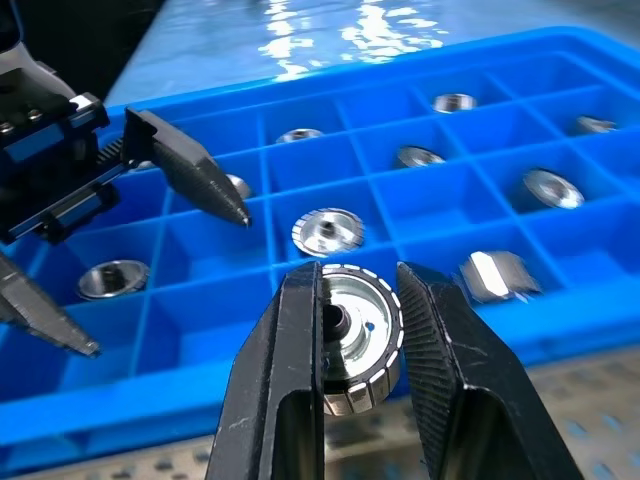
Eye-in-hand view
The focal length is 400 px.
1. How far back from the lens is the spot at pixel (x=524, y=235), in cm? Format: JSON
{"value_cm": 16.8}
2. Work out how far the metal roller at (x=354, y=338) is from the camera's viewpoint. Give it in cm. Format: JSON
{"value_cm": 9.3}
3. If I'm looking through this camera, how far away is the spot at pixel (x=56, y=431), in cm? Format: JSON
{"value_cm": 11.7}
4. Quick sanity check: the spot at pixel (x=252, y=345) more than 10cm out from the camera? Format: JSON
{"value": false}
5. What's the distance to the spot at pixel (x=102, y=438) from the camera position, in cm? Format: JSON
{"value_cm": 12.5}
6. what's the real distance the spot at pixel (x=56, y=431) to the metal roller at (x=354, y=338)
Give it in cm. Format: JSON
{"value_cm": 9.7}
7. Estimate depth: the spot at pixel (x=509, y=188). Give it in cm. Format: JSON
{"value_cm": 21.1}
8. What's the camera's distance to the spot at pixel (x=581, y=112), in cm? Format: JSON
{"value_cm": 23.5}
